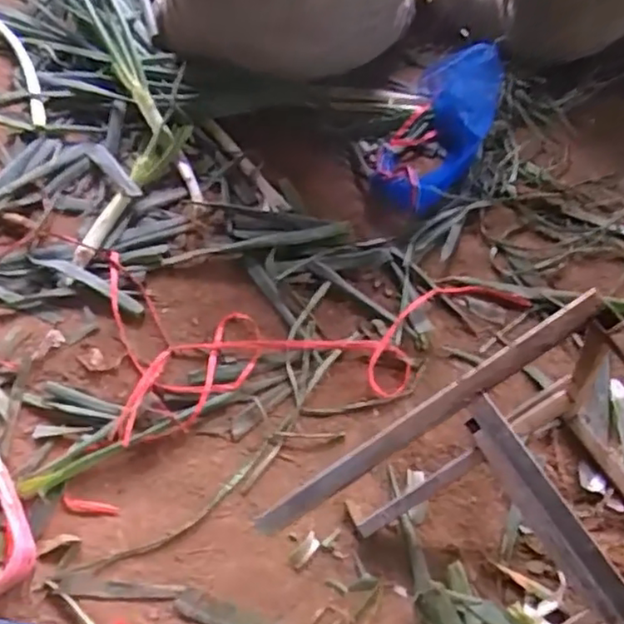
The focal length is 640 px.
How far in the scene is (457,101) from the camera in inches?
62.14

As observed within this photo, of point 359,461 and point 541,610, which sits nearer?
point 359,461

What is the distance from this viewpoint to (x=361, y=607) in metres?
1.036

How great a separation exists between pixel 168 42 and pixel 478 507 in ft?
4.123

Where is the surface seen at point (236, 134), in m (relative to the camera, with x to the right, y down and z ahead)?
(-0.186, -0.440, 1.596)

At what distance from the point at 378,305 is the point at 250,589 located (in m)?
0.569

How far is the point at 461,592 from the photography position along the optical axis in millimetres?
1041

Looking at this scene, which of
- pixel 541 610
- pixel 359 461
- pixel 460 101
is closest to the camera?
pixel 359 461

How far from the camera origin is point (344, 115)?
5.199ft

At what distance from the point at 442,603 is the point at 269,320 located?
59.1 centimetres

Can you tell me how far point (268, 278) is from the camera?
1295 millimetres

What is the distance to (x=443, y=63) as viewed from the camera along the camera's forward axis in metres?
1.627

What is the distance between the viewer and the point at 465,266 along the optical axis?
1.335 m

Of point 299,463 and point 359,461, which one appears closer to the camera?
point 359,461

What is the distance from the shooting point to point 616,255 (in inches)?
54.26

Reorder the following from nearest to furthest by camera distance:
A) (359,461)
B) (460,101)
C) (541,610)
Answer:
(359,461)
(541,610)
(460,101)

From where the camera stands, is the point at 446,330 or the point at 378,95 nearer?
the point at 446,330

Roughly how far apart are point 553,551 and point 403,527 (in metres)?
0.254

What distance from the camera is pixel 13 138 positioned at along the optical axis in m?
1.517

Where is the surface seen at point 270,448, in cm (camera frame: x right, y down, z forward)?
(-7.4, 24.5, 115.2)

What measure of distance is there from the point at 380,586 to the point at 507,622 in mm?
206

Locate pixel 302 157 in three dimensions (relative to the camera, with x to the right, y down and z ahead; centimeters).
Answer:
(-2.3, -37.5, 156.6)

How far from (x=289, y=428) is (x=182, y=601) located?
32.8cm
